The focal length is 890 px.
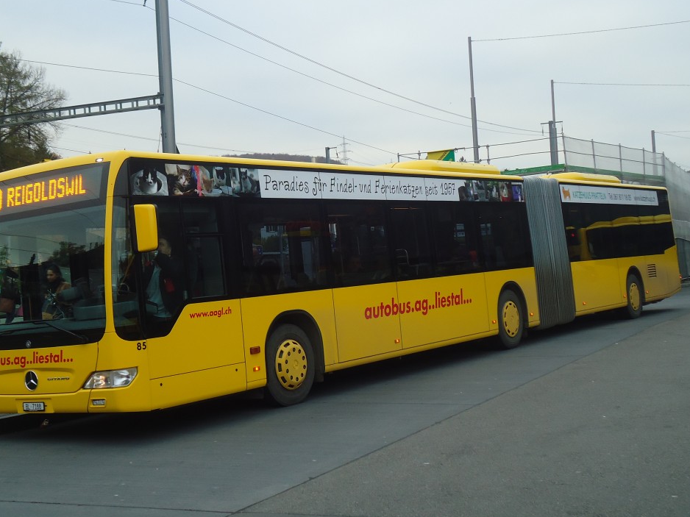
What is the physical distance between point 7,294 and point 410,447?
4.65m

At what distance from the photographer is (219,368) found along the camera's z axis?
9.85 meters

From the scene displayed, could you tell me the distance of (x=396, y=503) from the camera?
6.29 metres

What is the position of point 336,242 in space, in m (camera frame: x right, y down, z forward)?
(-0.12, -0.22, 12.02)

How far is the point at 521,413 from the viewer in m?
9.44

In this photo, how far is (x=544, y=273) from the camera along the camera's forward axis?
56.8 feet

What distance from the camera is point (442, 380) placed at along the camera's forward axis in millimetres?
12699

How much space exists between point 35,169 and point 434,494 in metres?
5.82

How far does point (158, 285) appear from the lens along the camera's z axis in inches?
363

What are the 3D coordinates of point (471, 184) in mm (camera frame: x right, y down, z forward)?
(2228, -1301, 15693)

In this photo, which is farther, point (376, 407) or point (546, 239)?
point (546, 239)

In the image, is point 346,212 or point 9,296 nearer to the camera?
point 9,296

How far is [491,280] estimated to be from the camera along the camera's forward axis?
1558 cm

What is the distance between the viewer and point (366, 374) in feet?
46.2

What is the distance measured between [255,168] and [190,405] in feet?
11.0

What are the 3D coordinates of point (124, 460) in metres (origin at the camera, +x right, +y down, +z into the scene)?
(-2.12, 1.93, 8.50)

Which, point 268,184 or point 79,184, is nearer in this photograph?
point 79,184

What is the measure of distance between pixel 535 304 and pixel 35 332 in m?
10.3

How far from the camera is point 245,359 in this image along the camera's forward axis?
10212 millimetres

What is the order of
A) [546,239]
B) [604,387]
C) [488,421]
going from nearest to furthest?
[488,421] → [604,387] → [546,239]

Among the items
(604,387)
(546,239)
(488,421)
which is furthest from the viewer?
(546,239)

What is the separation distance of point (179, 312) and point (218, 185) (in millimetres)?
1719

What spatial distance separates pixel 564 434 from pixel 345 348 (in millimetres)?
4145
